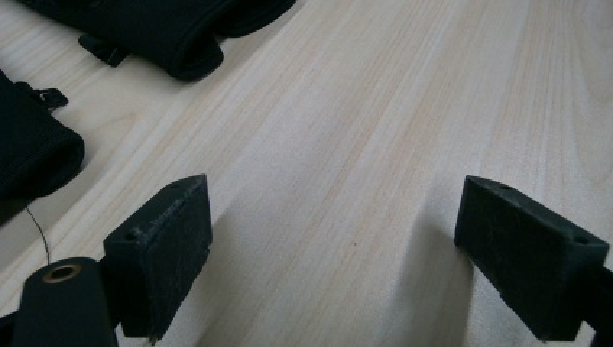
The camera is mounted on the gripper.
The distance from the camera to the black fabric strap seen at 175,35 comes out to 12.4 centimetres.
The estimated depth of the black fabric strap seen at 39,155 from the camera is 9.9 centimetres.
